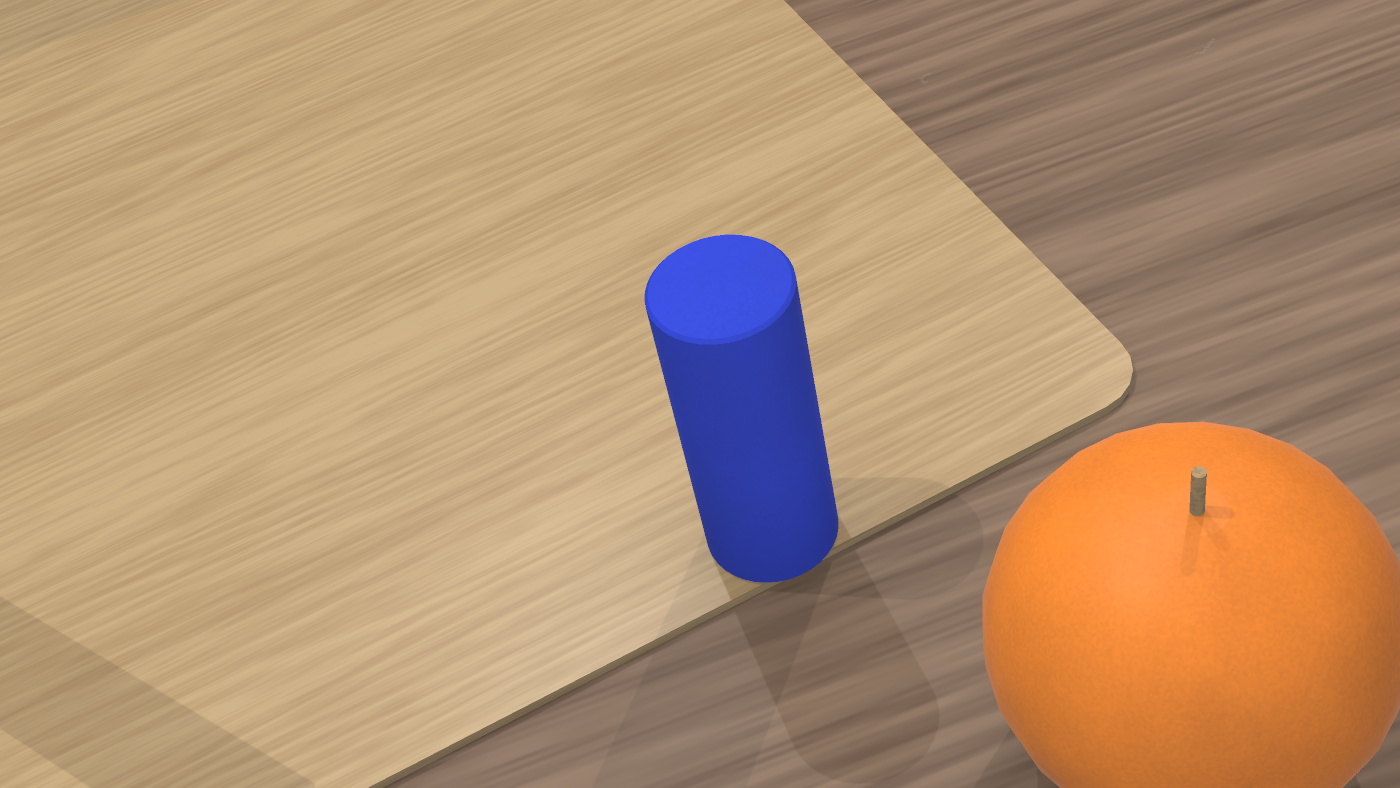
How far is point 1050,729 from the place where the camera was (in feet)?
1.07

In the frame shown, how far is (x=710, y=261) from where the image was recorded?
1.192ft

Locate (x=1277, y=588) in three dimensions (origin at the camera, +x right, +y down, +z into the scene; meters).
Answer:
(0.094, 0.032, 0.310)

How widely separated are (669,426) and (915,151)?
0.10 metres

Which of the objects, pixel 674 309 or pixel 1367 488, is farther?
pixel 1367 488

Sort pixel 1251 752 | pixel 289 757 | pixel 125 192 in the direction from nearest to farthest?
pixel 1251 752
pixel 289 757
pixel 125 192

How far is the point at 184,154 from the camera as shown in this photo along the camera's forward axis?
0.54m

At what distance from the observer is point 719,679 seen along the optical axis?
394 mm

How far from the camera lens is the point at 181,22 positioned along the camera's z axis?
1.902 ft

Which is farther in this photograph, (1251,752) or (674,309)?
(674,309)

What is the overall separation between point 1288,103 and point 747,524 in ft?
0.63

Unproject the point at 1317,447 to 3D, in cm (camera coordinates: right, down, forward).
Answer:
(13.2, 1.1, 40.9)

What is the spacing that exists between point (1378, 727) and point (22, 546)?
0.30 meters

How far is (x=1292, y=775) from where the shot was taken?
314 millimetres

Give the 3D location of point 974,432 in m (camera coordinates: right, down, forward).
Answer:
(0.061, 0.009, 0.424)

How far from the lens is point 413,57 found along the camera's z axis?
1.801ft

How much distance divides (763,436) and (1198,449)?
0.08 meters

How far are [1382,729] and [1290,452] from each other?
0.05 metres

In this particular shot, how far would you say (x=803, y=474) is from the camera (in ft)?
1.26

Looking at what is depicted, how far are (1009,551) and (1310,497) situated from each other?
52mm

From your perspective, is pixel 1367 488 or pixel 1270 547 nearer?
pixel 1270 547

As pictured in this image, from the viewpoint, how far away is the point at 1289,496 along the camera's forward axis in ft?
1.05

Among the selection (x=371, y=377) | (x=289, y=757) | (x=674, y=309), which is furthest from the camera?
(x=371, y=377)
